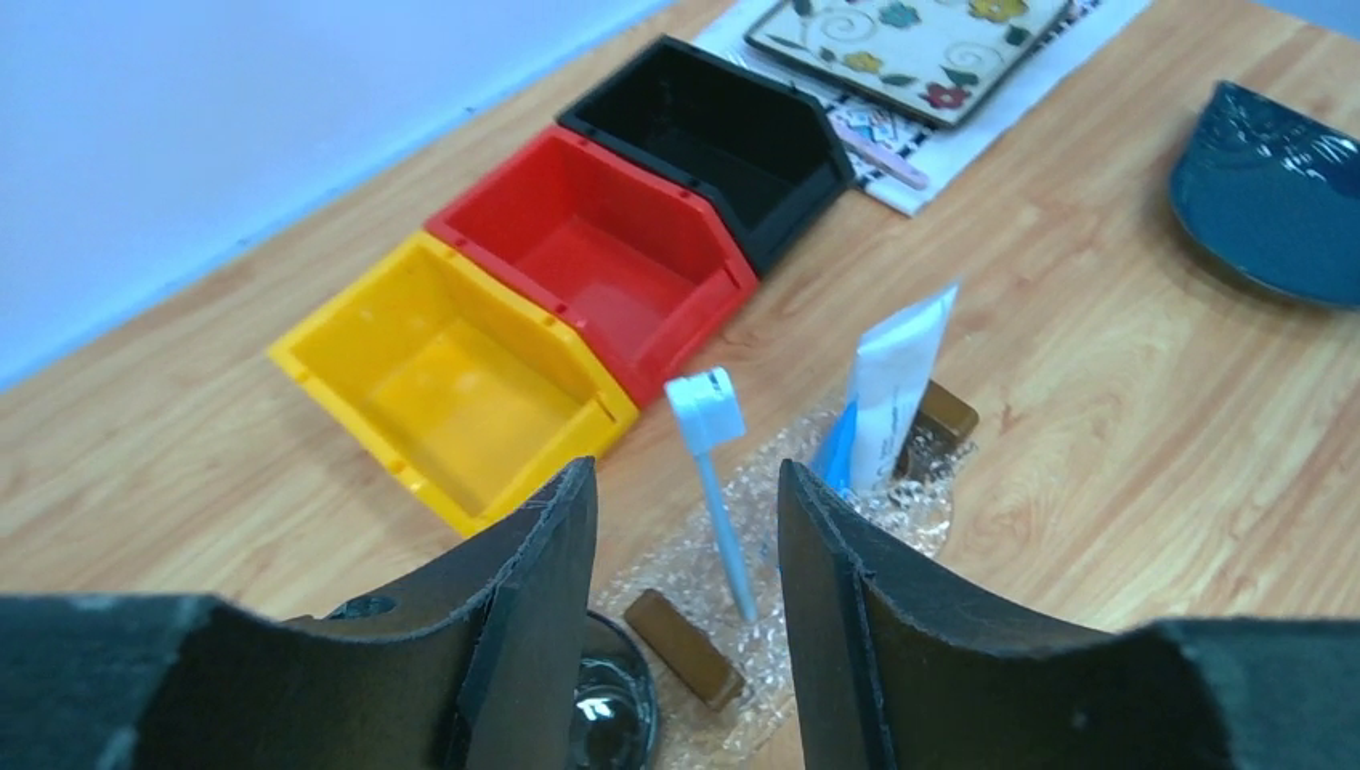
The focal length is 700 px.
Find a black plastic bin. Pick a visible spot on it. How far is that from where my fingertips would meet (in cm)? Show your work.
Where the fingertips would meet: pixel (686, 473), depth ≈ 14.9 cm
Black plastic bin: pixel (720, 129), depth ≈ 54.7 cm
Forward = object depth - fingertip depth = 54.7 - 14.9 = 39.8 cm
Right of the fingertips ≈ 2.4 cm
Down from the fingertips ≈ -22.5 cm
Distance = √(forward² + right² + down²) = √(39.8² + 2.4² + (-22.5)²) = 45.8 cm
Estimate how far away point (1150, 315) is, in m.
0.46
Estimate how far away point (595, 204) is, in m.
0.51
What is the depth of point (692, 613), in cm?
38.0
